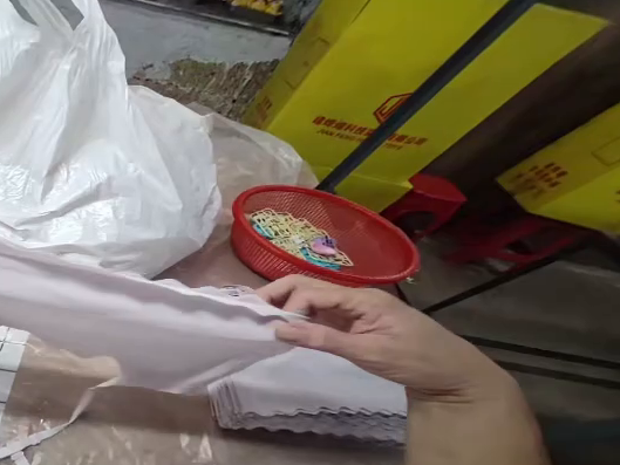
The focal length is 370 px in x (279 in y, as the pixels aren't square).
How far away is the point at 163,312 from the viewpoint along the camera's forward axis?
0.22 m

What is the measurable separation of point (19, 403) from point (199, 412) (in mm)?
213

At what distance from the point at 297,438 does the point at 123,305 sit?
396mm

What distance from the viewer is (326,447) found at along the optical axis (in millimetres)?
489

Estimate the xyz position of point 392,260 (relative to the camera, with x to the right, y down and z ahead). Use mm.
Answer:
(129, 69, 840)

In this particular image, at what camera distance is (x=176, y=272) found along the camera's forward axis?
0.60 meters

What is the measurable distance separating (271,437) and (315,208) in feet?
2.43

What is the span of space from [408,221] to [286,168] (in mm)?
1979

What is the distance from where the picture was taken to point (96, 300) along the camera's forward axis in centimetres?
18.8

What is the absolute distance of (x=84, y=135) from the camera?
398 millimetres

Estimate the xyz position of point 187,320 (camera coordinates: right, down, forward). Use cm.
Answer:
(-6.1, 6.9, 22.7)

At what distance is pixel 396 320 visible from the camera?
28.5 cm

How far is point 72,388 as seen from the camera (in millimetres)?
340

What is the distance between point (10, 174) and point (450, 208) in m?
2.50

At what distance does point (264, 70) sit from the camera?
6.567 feet

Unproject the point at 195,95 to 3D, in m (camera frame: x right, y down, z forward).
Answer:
(-0.498, -0.878, 1.963)

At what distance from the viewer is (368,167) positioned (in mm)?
1998
